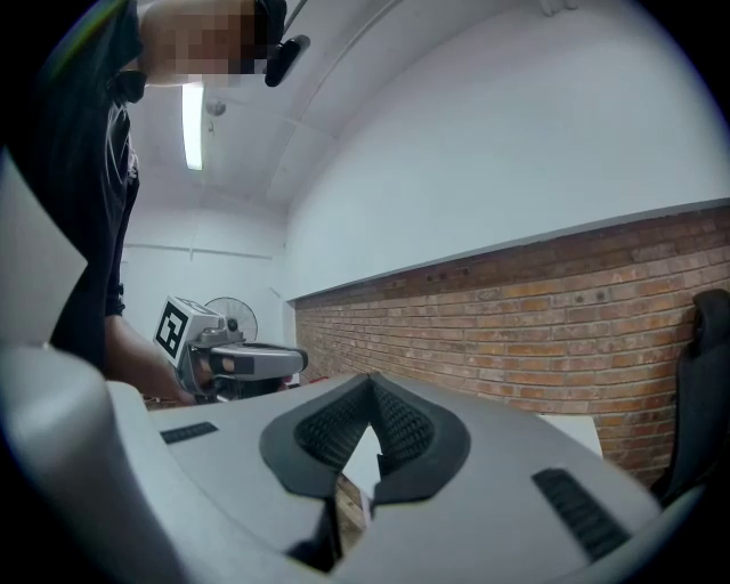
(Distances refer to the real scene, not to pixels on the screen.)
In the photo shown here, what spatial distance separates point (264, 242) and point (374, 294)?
2.357 m

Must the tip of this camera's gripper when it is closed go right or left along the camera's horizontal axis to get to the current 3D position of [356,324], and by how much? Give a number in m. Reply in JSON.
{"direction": "left", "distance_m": 0.076}

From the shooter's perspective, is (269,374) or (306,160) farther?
(306,160)

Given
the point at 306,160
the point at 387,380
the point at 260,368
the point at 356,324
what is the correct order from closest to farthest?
the point at 387,380, the point at 260,368, the point at 356,324, the point at 306,160

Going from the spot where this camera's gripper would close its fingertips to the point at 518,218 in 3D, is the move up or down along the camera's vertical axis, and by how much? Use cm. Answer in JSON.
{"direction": "up", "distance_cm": 29.9}

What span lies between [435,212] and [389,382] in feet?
2.601

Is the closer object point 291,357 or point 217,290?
point 291,357

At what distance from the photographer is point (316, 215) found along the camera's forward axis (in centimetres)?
176.0

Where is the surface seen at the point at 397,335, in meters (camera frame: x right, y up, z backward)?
(0.191, -0.286, -1.034)

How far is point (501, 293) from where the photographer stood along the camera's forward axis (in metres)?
0.609

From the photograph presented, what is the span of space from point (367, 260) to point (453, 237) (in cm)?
54.2

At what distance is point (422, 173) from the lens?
0.756m

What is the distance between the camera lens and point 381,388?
94 mm

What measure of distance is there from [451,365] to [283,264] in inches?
110.15

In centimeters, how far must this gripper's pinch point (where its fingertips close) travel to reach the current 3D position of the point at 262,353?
12.9

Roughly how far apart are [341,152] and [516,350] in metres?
2.050

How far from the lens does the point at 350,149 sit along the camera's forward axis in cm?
132.0

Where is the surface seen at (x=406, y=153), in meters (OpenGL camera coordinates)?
(0.232, 0.794, -0.832)

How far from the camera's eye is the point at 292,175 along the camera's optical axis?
84.16 inches

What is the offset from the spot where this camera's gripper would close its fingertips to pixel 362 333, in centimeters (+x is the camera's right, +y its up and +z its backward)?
(-2.8, -28.7, -119.6)

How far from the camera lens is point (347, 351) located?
1.443 meters

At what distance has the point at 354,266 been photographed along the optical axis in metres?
1.169

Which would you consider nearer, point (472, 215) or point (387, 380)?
point (387, 380)

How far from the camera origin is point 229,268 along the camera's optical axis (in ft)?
7.155

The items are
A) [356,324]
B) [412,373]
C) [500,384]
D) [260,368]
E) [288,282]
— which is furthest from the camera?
[288,282]

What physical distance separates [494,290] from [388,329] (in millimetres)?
663

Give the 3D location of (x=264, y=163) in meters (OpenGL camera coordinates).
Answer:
(-1.434, 1.763, -1.869)
